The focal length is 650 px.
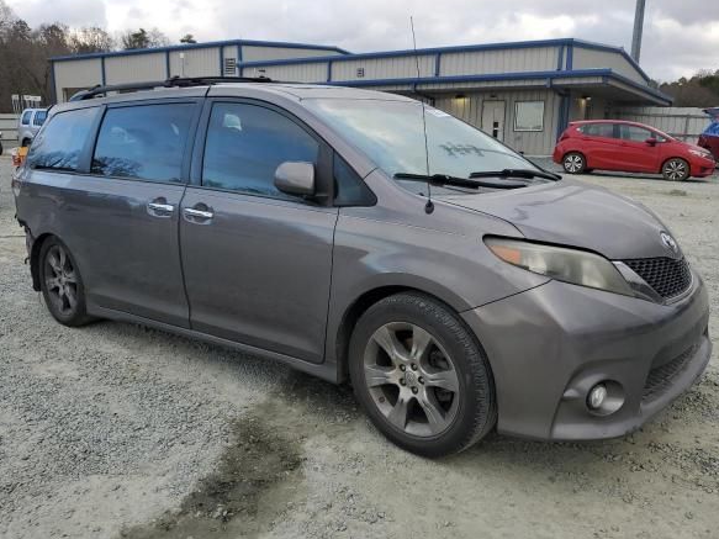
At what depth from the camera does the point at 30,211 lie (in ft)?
16.5

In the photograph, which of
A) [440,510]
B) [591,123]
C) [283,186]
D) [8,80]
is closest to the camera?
[440,510]

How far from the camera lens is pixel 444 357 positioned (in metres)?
2.94

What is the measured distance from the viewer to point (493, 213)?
9.54 ft

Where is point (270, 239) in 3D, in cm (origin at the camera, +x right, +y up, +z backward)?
(-47, 16, -343)

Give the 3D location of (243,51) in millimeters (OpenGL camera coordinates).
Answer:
(-6352, 11964, -35708)

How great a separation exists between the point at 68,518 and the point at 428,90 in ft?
85.1

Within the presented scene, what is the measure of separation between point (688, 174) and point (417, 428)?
17.1 meters

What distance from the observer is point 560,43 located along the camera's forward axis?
23.9 m

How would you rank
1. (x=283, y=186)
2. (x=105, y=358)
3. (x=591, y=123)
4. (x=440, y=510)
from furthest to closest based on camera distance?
(x=591, y=123) → (x=105, y=358) → (x=283, y=186) → (x=440, y=510)

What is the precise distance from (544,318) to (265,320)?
156 cm

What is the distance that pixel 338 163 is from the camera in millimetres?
3297

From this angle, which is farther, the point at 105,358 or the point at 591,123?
the point at 591,123

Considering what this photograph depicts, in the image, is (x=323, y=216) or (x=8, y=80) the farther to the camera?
(x=8, y=80)

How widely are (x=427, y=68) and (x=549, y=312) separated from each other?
84.6 ft

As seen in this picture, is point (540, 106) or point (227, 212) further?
point (540, 106)

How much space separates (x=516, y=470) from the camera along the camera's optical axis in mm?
3018

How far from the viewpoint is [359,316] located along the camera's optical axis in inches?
129

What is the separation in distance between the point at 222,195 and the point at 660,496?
2652 millimetres

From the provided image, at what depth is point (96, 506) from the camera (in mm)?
2749

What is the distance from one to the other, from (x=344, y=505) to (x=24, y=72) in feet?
218

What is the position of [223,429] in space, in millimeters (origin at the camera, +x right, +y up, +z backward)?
(-706, -835, -3408)

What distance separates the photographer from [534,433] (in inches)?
108
